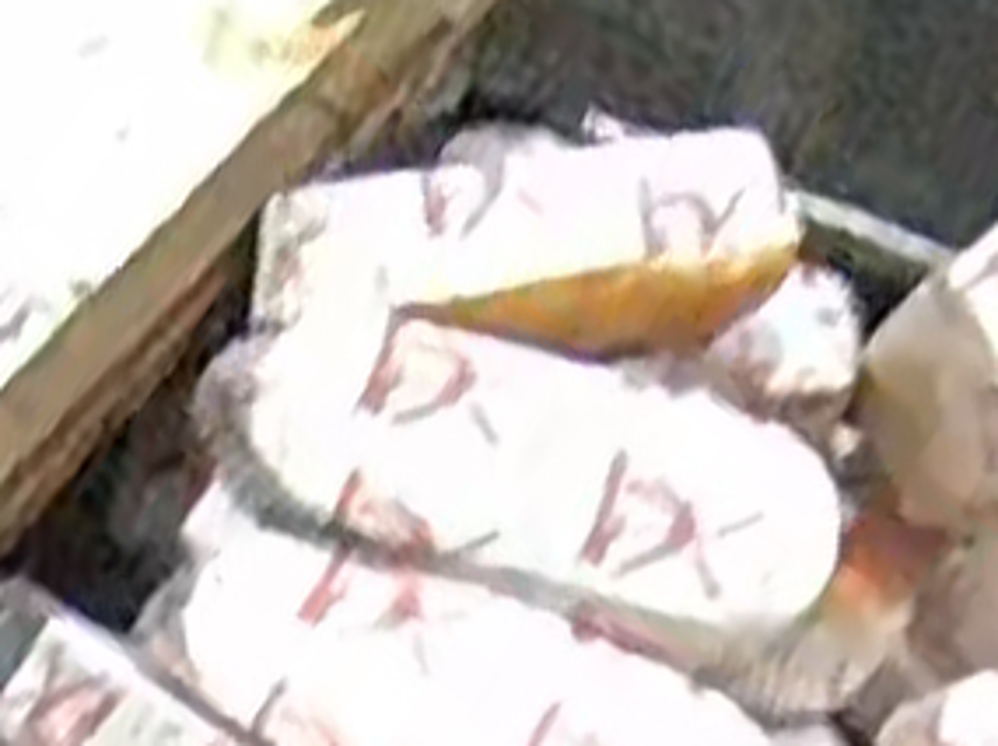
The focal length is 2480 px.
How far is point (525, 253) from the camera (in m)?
0.590
